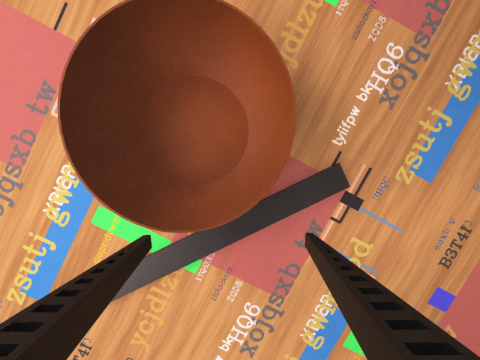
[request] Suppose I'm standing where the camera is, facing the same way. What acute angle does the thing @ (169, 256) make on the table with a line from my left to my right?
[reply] Roughly 26°.
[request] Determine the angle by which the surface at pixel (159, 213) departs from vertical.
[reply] Roughly 21°.
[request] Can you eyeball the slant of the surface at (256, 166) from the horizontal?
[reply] Roughly 51°.
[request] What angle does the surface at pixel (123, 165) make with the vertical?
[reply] Roughly 37°.
